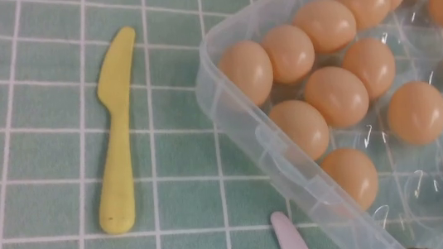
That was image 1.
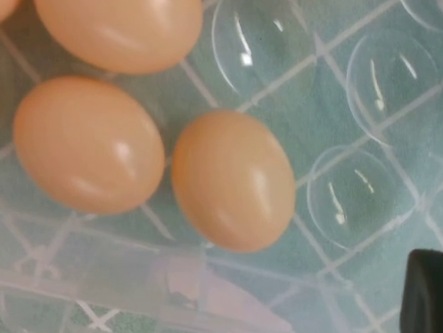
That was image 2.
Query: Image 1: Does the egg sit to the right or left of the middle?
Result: right
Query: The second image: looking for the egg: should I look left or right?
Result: left
